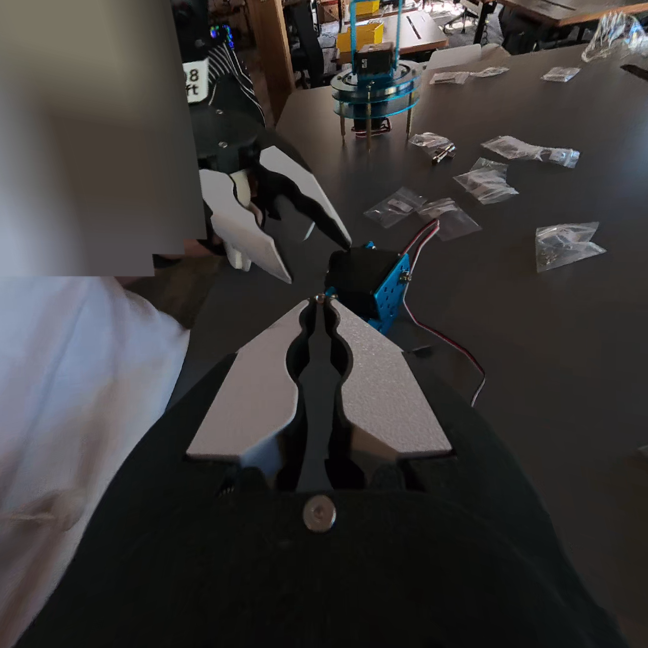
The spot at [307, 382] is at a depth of 0.200 m.
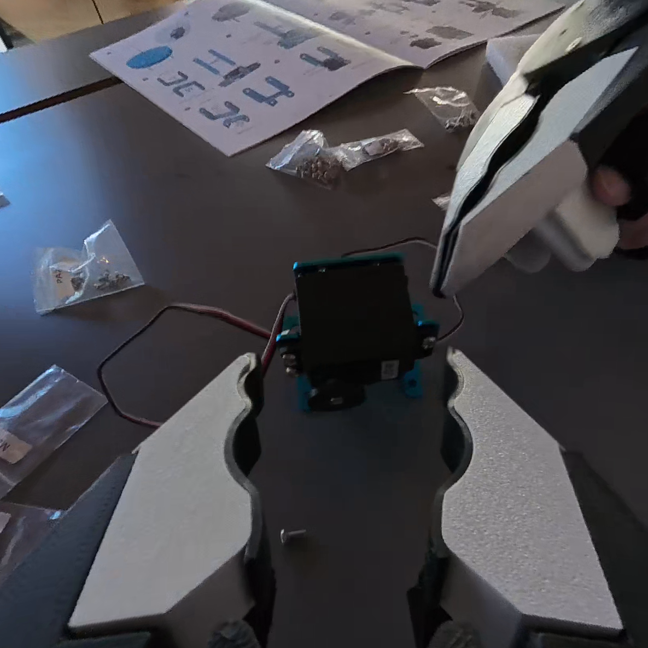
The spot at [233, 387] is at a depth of 0.114 m.
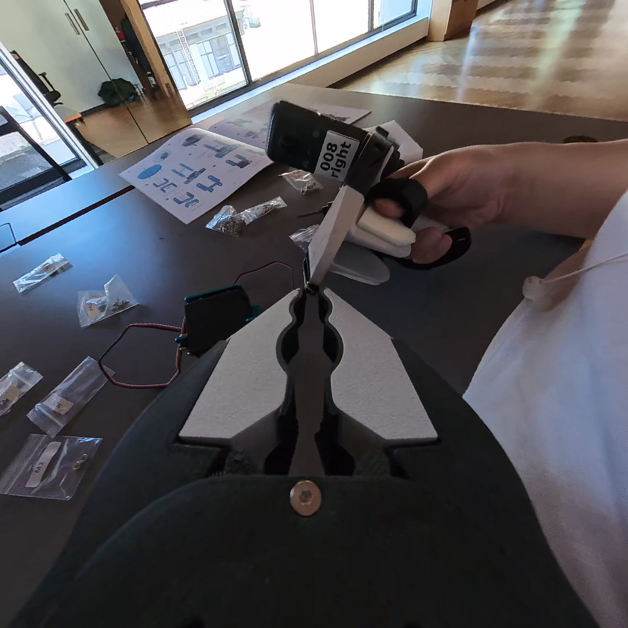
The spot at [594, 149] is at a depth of 0.194 m.
